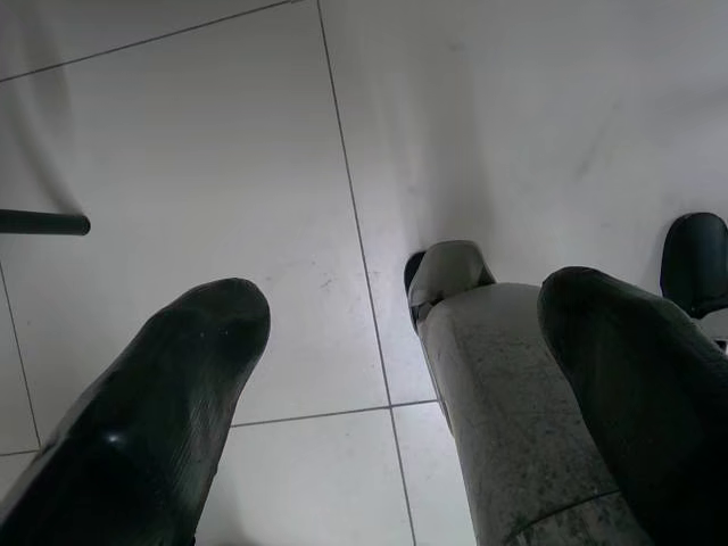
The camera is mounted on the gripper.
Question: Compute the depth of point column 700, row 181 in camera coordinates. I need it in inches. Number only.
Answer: 21.4

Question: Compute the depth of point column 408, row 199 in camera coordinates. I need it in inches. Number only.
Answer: 23.0

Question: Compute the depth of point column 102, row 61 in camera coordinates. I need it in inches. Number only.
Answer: 24.1

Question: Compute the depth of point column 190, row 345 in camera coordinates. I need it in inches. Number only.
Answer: 2.8

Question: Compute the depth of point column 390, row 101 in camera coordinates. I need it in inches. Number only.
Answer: 22.5

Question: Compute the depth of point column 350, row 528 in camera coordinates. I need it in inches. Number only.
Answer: 25.6

